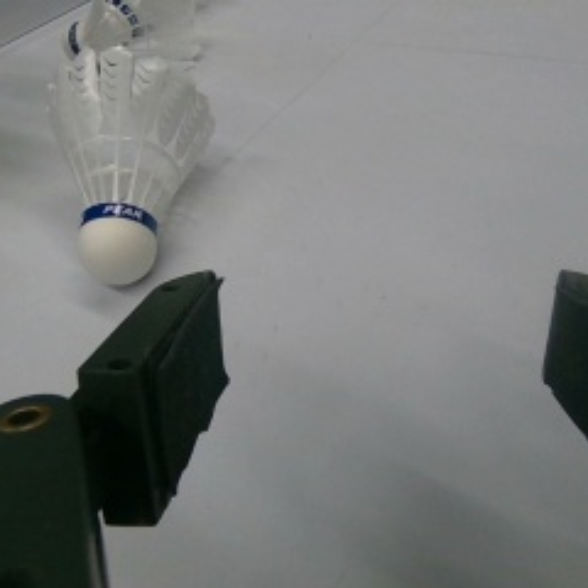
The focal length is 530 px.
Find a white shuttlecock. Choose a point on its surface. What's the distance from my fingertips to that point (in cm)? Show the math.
Where the fingertips would meet: at (384, 324), depth ≈ 11.2 cm
White shuttlecock: at (128, 109), depth ≈ 18.6 cm
Forward = object depth − fingertip depth = 18.6 − 11.2 = 7.4 cm
Right of the fingertips ≈ -8.4 cm
Down from the fingertips ≈ -7.1 cm
Straight-line distance = √(forward² + right² + down²) = √(7.4² + (-8.4)² + (-7.1)²) = 13.3 cm
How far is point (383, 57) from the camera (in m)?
0.287
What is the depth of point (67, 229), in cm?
21.5
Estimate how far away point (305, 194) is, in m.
0.212
